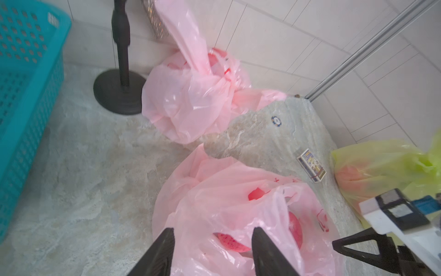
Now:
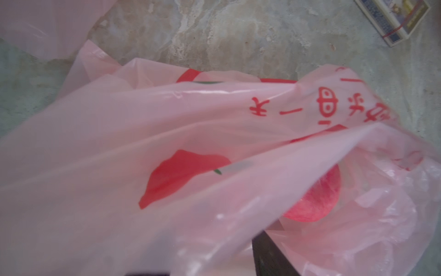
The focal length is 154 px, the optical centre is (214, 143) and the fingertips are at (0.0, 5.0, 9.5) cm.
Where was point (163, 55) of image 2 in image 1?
[220, 155]
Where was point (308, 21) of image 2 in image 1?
[279, 161]
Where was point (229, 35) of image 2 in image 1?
[247, 156]
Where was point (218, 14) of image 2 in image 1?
[244, 147]
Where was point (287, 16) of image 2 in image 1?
[271, 157]
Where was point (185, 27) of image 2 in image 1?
[230, 147]
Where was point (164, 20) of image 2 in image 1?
[222, 142]
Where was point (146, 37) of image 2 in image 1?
[214, 146]
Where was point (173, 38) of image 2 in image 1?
[225, 150]
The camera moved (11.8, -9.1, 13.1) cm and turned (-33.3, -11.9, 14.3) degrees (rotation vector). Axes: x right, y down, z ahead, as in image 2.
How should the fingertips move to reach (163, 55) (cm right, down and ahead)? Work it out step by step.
In image 1: (220, 155)
Lens distortion: small
With the camera's turn undone = (220, 155) rotated by (33.3, 11.9, -14.3) degrees = (247, 51)
Shift in x = 247 - 163 = 84 px
Pixels from centre = 247 - 214 = 33 px
Depth = (focal length × move right - pixels from centre × move ahead) / shift = (154 × 11.8 - 33 × 13.1) / 84 = (1817.2 - 432.3) / 84 = 1384.9 / 84 = 16.5 cm
Right of the camera ≈ -5.5 cm
Down from the camera ≈ -8.9 cm
From the fingertips = (right, down, depth) - fingertips = (-5.5, -8.9, 16.5) - (0.0, 5.0, 9.5) = (-5.5, -13.9, 7.0) cm
Between the fingers? no
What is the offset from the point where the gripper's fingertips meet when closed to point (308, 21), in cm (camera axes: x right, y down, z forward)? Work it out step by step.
In image 1: (279, 161)
Lens distortion: small
With the camera's turn undone = (279, 161) rotated by (33.3, 11.9, -14.3) degrees = (326, 34)
Shift in x = 326 - 308 = 18 px
Pixels from centre = 326 - 214 = 112 px
Depth = (focal length × move right - pixels from centre × move ahead) / shift = (154 × 11.8 - 112 × 13.1) / 18 = (1817.2 - 1467.2) / 18 = 350 / 18 = 19.4 cm
Right of the camera ≈ 11.8 cm
Down from the camera ≈ -14.4 cm
From the fingertips = (right, down, depth) - fingertips = (11.8, -14.4, 19.4) - (0.0, 5.0, 9.5) = (11.8, -19.4, 9.9) cm
Between the fingers? no
